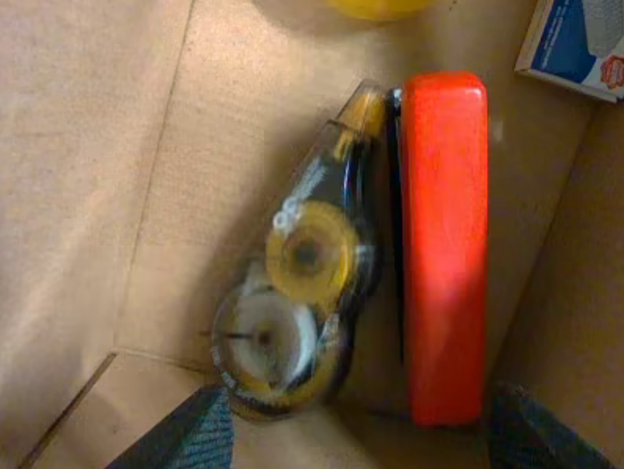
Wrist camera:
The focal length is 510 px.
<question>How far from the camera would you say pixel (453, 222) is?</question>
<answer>12.4 centimeters.</answer>
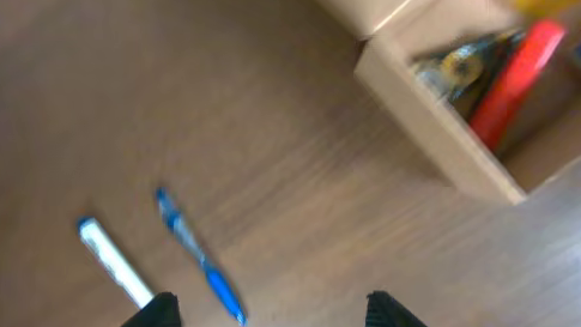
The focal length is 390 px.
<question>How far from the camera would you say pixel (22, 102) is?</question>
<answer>35.4 centimeters.</answer>
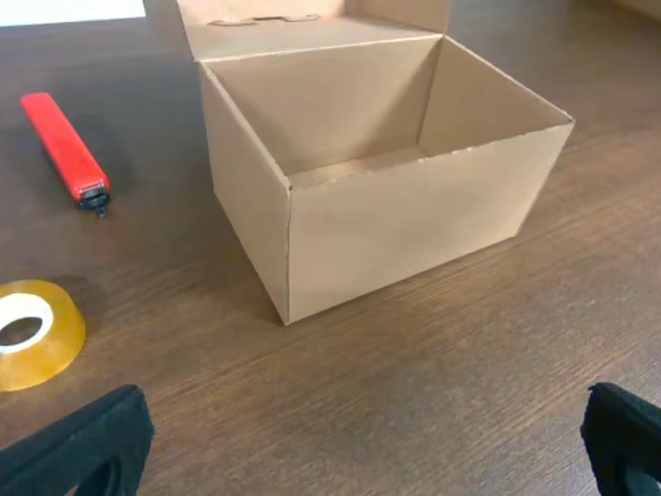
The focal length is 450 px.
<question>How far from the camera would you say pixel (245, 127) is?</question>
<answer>22.5 centimeters.</answer>
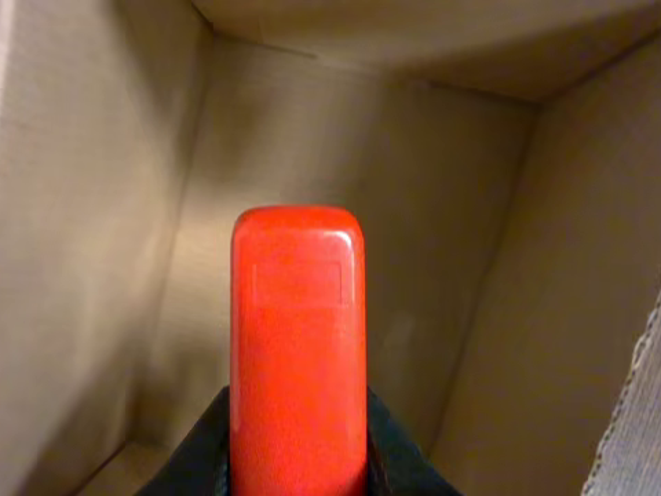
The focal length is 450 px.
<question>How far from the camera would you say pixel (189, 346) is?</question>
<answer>19.7 centimeters.</answer>
